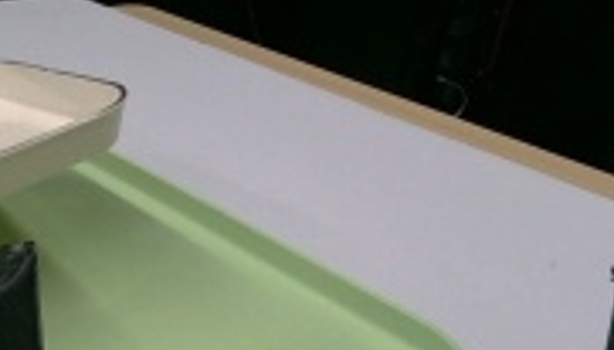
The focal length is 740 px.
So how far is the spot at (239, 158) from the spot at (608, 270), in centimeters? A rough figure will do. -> 22 cm
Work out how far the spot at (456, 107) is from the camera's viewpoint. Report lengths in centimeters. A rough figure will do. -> 197 cm
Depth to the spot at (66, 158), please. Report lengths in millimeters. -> 287 mm
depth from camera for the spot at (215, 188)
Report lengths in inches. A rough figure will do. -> 17 in
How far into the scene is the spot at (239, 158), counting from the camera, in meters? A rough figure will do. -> 0.47 m
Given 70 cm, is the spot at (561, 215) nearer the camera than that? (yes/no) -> yes
